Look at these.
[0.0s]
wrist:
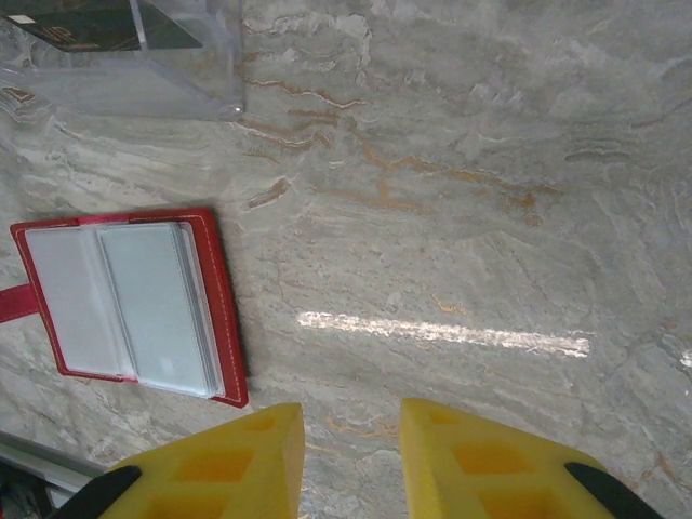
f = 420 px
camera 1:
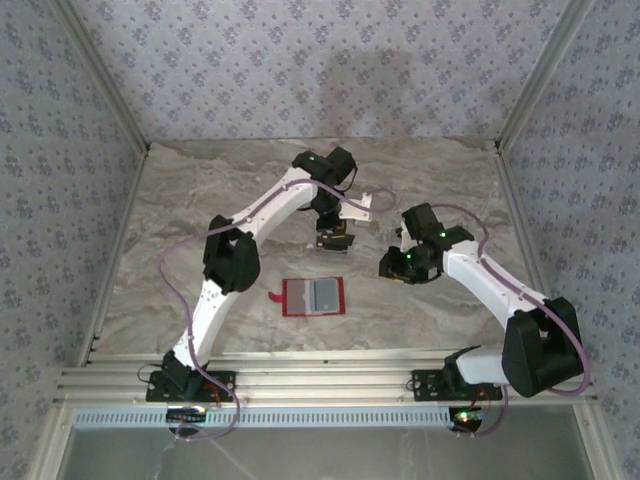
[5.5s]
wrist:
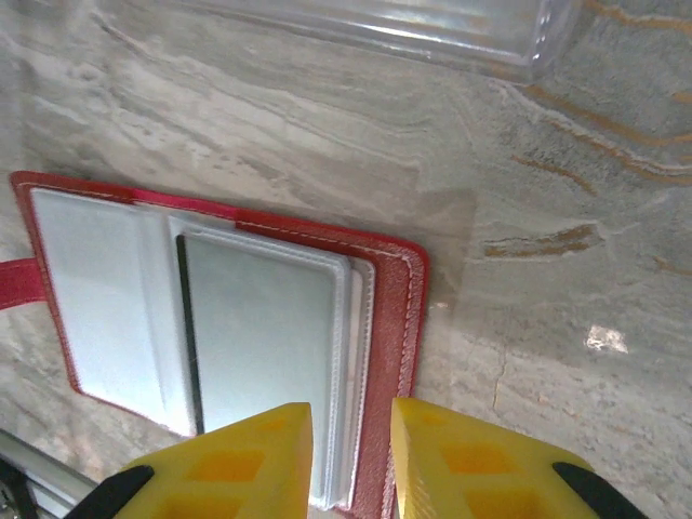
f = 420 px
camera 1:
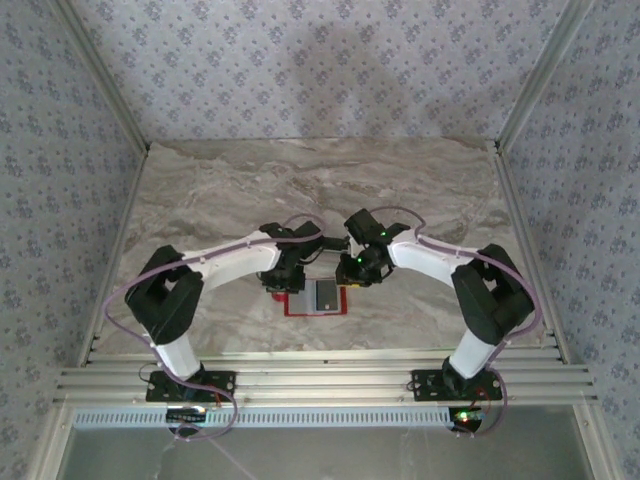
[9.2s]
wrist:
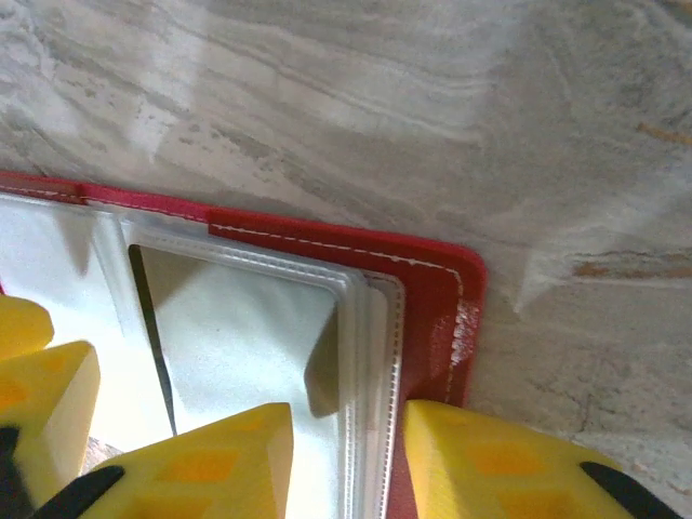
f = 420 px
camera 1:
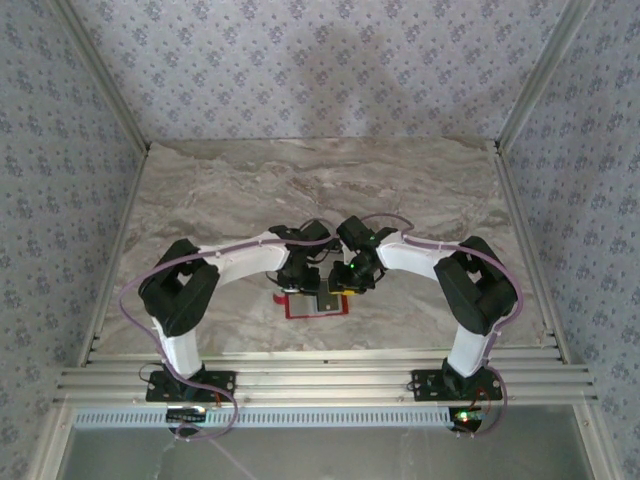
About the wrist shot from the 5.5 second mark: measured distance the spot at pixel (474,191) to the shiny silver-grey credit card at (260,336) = 0.07 m
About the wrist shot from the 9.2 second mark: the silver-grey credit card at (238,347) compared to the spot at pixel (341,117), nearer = the spot at pixel (341,117)
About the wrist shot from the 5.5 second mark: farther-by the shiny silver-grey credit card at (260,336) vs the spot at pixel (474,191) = 0.03 m
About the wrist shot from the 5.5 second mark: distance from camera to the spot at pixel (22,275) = 0.18 m
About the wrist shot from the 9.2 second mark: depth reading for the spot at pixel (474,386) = 0.09 m
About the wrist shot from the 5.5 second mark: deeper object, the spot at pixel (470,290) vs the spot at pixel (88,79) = the spot at pixel (88,79)
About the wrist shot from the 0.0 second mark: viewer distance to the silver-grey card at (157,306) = 0.22 m
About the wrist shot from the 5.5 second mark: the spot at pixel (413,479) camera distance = 0.07 m
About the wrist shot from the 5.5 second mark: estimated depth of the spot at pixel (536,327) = 0.10 m
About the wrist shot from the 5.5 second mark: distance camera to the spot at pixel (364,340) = 0.12 m
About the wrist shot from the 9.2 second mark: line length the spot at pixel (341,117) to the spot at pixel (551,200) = 0.04 m
